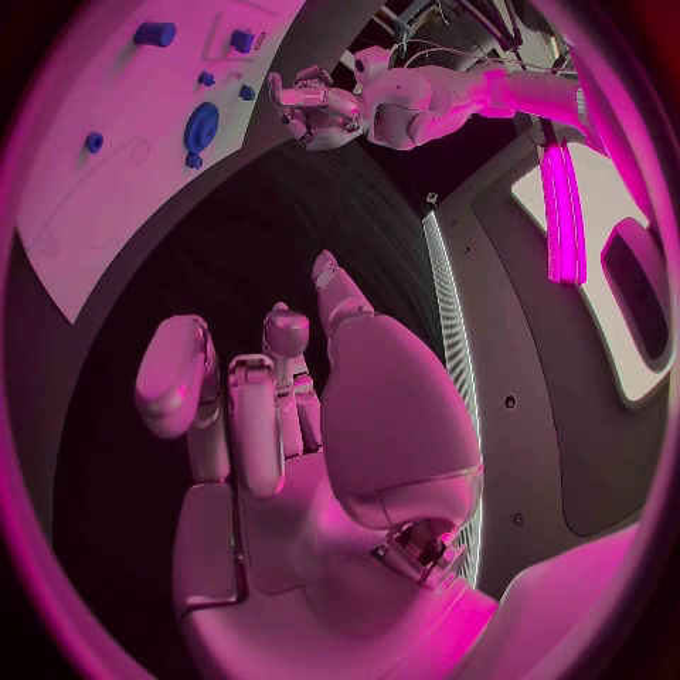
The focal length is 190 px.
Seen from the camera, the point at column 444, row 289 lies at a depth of 6.3 feet.
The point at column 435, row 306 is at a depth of 5.9 feet.
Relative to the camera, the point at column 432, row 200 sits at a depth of 9.0 feet.
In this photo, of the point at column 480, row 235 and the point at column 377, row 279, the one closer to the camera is the point at column 377, row 279.
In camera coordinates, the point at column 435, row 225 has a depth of 8.5 feet.
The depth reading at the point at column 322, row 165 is 4.3 feet.
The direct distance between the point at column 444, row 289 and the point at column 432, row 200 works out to 5.8 feet.
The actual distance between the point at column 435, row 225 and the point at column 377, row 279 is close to 7.4 feet.
